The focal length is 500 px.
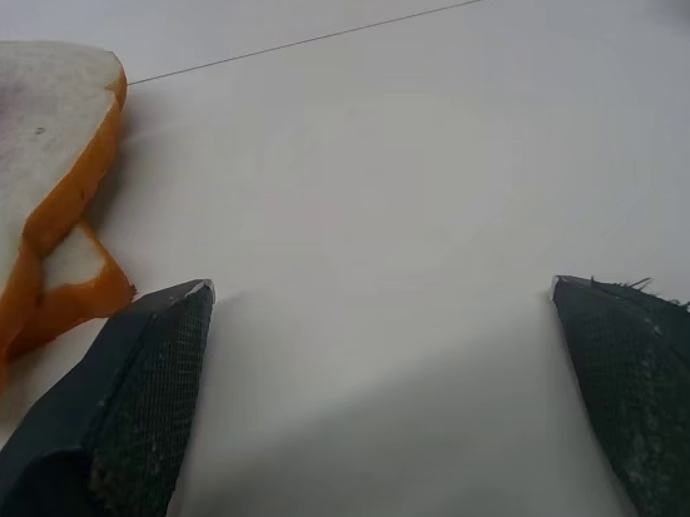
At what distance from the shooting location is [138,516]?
6.6 centimetres

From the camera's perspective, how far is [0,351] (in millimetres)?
95

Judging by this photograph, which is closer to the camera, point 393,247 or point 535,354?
point 535,354

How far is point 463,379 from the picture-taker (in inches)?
3.89

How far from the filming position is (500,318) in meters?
0.11

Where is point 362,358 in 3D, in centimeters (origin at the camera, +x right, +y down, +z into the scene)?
(0.4, 2.1, 10.3)

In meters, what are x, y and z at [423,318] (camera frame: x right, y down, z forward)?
(0.017, 0.013, 0.109)

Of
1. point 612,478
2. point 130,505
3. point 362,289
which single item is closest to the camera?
point 130,505

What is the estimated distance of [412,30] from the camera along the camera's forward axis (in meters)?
0.21

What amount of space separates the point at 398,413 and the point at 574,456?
0.03 metres

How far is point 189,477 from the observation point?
8.9 centimetres

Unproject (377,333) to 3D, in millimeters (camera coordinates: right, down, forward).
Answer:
(7, 16, 107)

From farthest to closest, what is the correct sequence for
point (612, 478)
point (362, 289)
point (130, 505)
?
point (362, 289) > point (612, 478) > point (130, 505)

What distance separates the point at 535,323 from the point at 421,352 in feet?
0.08

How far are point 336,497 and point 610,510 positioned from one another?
0.04 meters

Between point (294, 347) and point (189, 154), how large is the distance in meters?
0.09

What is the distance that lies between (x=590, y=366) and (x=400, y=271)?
0.154 feet

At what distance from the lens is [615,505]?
0.268 feet

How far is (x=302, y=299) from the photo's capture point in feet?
0.37

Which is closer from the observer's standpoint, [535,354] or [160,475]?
[160,475]

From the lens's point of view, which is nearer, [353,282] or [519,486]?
[519,486]

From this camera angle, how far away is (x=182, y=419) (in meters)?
0.09

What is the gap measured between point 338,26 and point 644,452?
0.20 metres
